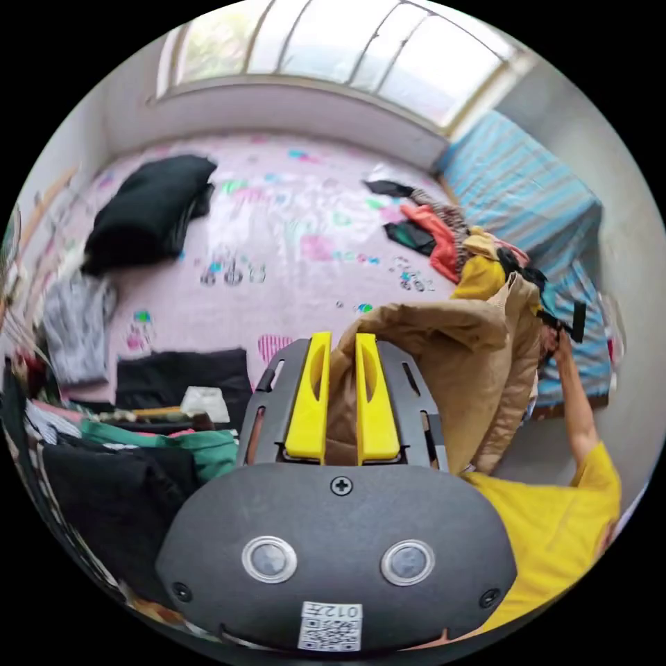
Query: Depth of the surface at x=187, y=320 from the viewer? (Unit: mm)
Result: Somewhere near 445 mm.
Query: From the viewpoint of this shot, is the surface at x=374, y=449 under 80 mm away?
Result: yep
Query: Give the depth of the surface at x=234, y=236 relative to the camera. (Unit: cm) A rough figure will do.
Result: Estimated at 58 cm.
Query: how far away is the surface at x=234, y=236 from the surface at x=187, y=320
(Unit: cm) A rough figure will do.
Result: The distance is about 34 cm.
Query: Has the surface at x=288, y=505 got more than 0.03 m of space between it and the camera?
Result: yep
